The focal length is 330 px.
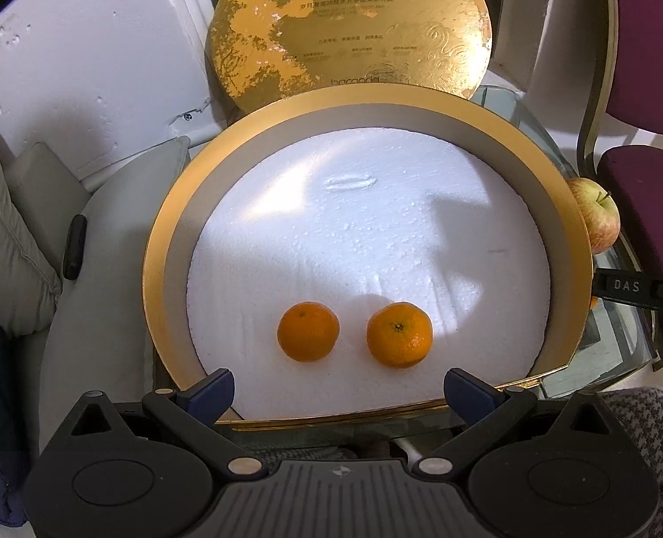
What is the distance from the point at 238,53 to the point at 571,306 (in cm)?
46.2

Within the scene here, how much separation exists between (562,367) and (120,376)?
1.269 ft

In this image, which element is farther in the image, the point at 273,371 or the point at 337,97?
the point at 337,97

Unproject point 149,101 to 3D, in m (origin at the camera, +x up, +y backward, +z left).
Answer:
(0.275, -0.418, 0.293)

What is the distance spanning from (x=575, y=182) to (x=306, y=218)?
0.902 feet

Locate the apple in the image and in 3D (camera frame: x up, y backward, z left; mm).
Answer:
(599, 217), at (53, -224, -246)

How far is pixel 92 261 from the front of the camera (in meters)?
0.341

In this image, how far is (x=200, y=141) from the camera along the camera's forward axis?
0.493 metres

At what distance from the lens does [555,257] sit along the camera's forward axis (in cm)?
24.7

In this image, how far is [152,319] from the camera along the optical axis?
0.718 ft

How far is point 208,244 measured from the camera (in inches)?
12.80

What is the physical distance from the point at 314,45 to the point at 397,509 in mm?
440

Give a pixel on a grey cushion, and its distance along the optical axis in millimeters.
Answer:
[93,292], 321 millimeters

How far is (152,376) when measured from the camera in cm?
28.5

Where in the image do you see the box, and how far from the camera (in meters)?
(163, 266), 0.268 meters

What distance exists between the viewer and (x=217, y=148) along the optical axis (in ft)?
1.030

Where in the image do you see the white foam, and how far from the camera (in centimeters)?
[360, 230], 30.4 centimeters

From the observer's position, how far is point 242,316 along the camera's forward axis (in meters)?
0.280

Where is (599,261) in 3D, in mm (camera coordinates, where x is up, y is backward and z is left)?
(15, -283, -307)

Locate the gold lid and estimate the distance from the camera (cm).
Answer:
(347, 42), 33.5 cm

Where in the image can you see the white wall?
(75, 64)

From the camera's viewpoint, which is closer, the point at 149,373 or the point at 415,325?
the point at 415,325

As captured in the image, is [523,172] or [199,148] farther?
[199,148]
